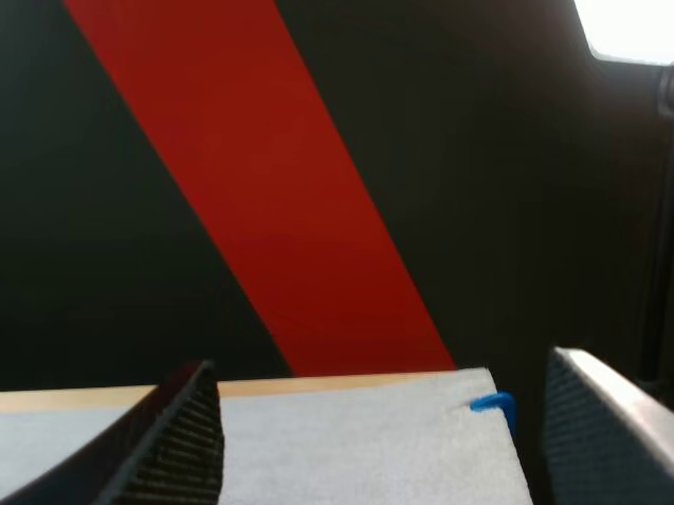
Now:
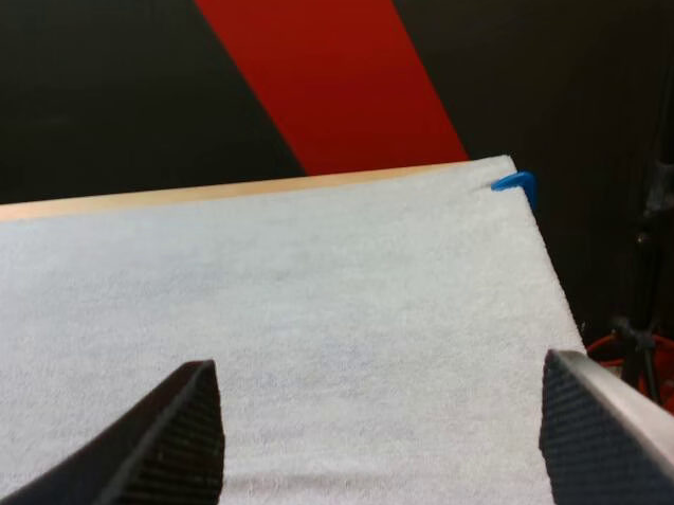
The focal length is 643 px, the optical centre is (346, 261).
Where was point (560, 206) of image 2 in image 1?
[538, 402]
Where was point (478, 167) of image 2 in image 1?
[457, 381]
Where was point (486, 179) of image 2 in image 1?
[465, 396]
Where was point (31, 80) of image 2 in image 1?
[10, 256]
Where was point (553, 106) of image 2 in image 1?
[530, 306]
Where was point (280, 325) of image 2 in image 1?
out of view
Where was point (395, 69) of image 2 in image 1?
[375, 263]
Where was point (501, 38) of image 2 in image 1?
[478, 242]
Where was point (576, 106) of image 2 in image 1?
[552, 307]
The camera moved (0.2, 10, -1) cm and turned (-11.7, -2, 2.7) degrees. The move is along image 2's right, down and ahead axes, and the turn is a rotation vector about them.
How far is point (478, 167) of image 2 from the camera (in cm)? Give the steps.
Match in image 1: (457, 381)
Lens distortion: small
Corrected for the turn = (457, 381) rotated by (11.7, 2, -2.7) degrees = (481, 243)
Shift in y = 243 − 167 = 76 px
Pixels from centre = 243 − 261 = -18 px
Depth = (focal length × move down − pixels from centre × move ahead) / shift = (643 × 10 − (-18) × (-1)) / 76 = (6430 − 18) / 76 = 6412 / 76 = 84.4 cm
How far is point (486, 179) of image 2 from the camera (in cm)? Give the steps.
Match in image 1: (465, 396)
Lens distortion: small
Corrected for the turn = (465, 396) rotated by (11.7, 2, -2.7) degrees = (489, 257)
Shift in y = 257 − 179 = 78 px
Pixels from centre = 257 − 261 = -4 px
Depth = (focal length × move down − pixels from centre × move ahead) / shift = (643 × 10 − (-4) × (-1)) / 78 = (6430 − 4) / 78 = 6426 / 78 = 82.4 cm
